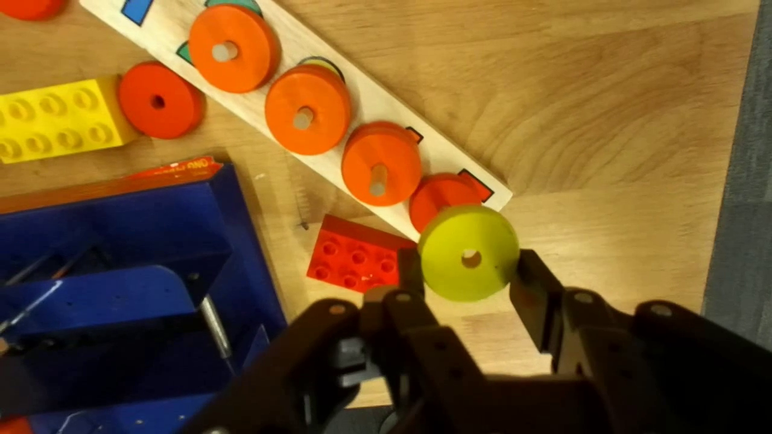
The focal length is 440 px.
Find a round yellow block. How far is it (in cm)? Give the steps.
Pixel: (467, 243)
Edges: (421, 262), (518, 242)
Size in the image = √((518 − 421)² + (262 − 242)²) = 99 px
Physical size ≈ 3.5 cm
Distance from the camera = focal length × physical size / size in the image = 440 × 3.5 / 99 = 15.6 cm
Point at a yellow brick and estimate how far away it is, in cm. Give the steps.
Pixel: (63, 119)
Edges: (59, 85), (71, 153)
Size in the image = √((71 − 59)² + (153 − 85)²) = 69 px
Physical size ≈ 3.2 cm
Distance from the camera = focal length × physical size / size in the image = 440 × 3.2 / 69 = 20.4 cm
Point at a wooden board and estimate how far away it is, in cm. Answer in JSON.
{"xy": [159, 34], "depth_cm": 19.9}
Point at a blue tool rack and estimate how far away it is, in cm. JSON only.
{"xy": [113, 362], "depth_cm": 23.7}
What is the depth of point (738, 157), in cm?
114.4
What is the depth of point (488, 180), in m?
0.227
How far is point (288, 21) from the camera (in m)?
0.196
